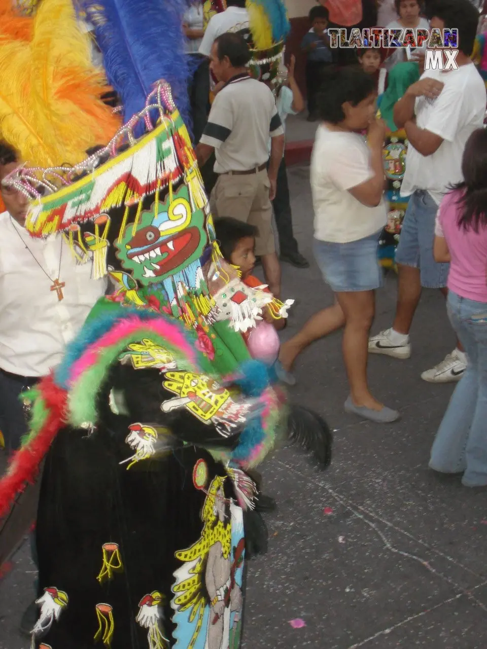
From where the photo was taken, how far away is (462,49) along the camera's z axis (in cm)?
390

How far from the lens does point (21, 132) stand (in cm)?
165

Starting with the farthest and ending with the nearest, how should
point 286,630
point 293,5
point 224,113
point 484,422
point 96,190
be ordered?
point 293,5, point 224,113, point 484,422, point 286,630, point 96,190

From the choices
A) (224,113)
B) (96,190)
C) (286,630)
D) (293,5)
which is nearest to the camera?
(96,190)

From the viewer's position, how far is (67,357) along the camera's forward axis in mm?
1622

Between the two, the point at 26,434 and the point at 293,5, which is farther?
the point at 293,5

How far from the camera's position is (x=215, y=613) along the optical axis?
5.86ft

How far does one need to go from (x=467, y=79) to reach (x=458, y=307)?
4.32 feet

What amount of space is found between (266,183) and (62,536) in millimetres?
3607

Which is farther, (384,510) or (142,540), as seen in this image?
(384,510)

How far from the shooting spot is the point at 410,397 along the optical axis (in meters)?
4.32

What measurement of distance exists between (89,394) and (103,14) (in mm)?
818

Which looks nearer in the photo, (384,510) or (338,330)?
(384,510)

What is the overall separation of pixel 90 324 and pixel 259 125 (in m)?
3.39

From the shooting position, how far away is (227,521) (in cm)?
178

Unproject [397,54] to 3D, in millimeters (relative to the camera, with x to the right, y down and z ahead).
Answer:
(1379, -2419, 6805)

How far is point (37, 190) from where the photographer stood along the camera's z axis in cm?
164

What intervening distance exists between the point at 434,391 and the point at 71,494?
310 cm

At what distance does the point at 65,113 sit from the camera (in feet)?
5.43

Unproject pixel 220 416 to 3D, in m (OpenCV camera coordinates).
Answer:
(-0.04, 0.17, 1.44)

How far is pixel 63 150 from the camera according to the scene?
64.7 inches

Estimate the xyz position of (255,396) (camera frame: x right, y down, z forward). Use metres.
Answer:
(0.03, 0.15, 1.58)

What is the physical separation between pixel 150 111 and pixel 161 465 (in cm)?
75
